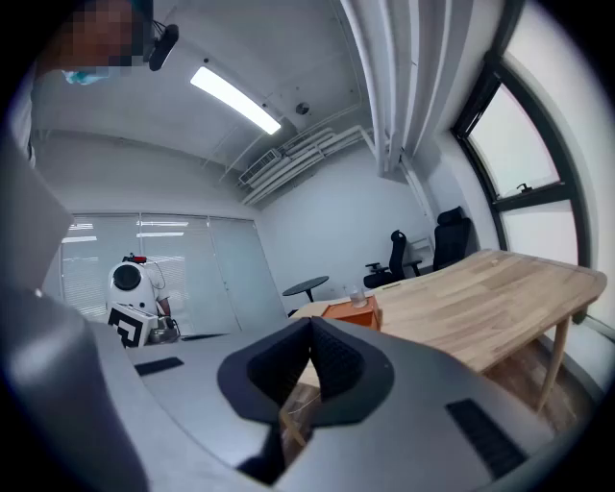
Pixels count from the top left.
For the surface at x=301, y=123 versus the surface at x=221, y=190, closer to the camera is the surface at x=301, y=123.
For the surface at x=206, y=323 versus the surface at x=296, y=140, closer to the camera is the surface at x=206, y=323.
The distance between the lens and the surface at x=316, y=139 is 2.2m.
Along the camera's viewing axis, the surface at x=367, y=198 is 2.3m out.
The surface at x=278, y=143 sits 2.5m from the camera.
